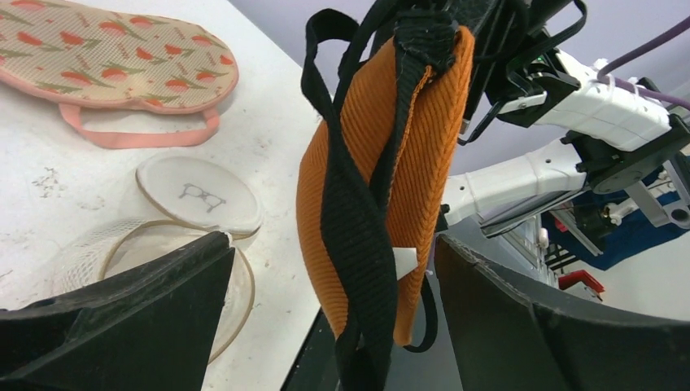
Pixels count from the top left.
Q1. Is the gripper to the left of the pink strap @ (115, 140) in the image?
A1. No

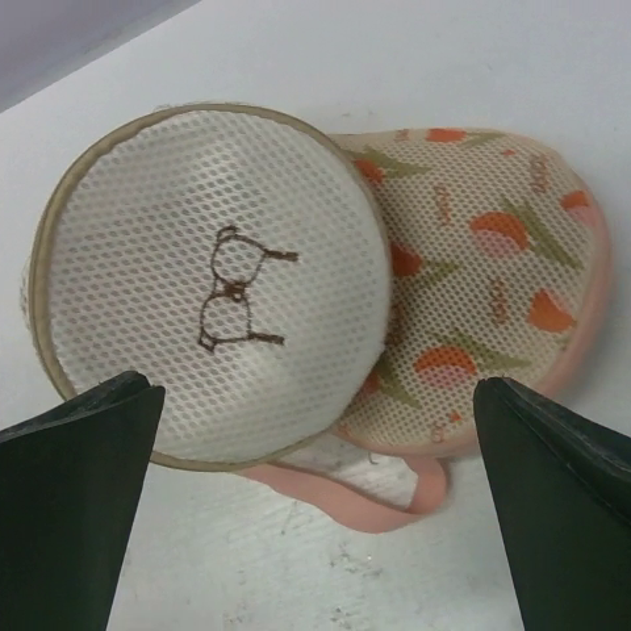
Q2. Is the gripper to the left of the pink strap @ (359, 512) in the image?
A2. Yes

